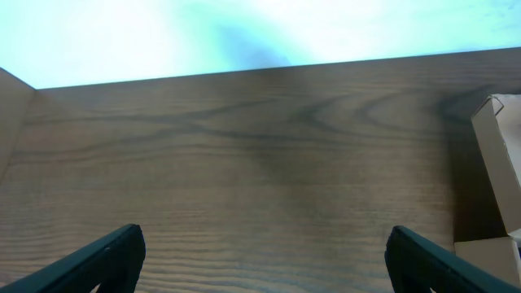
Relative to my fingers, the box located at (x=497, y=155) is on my right.
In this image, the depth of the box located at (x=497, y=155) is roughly 261 mm.
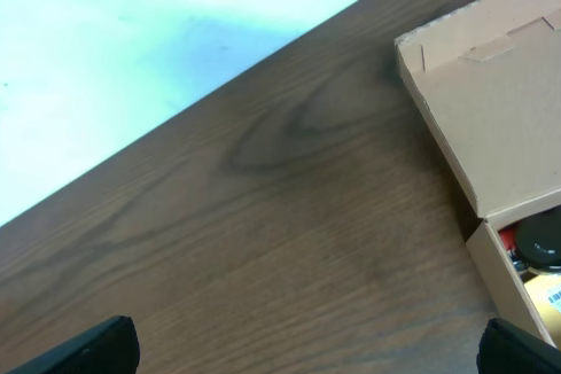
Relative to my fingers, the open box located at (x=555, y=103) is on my right.
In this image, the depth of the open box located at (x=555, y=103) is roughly 254 mm.
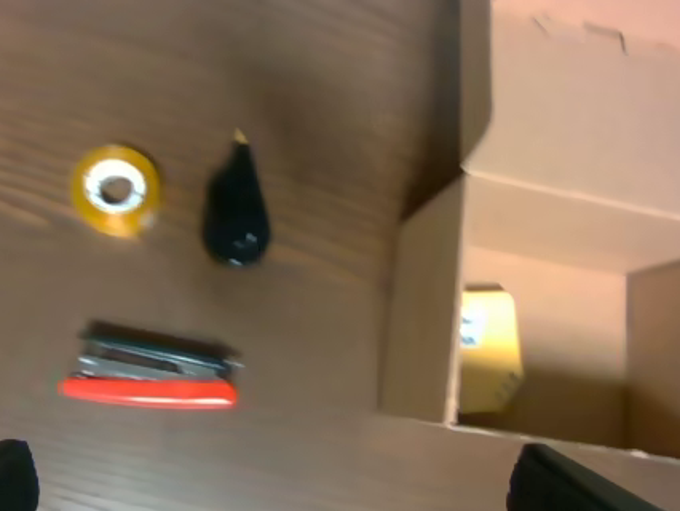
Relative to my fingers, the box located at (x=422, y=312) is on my right.
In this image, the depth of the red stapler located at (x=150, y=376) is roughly 315 mm.
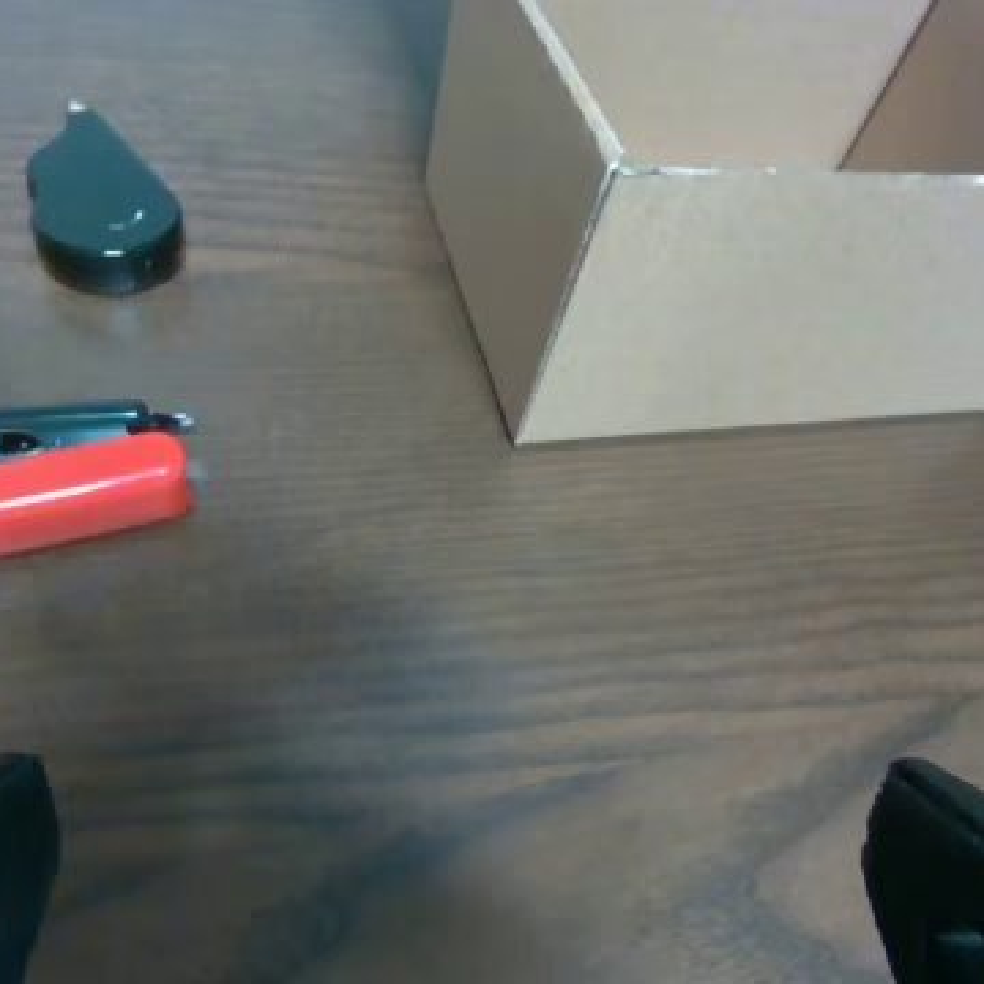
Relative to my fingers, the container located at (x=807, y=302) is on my right.
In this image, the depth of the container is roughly 246 mm.
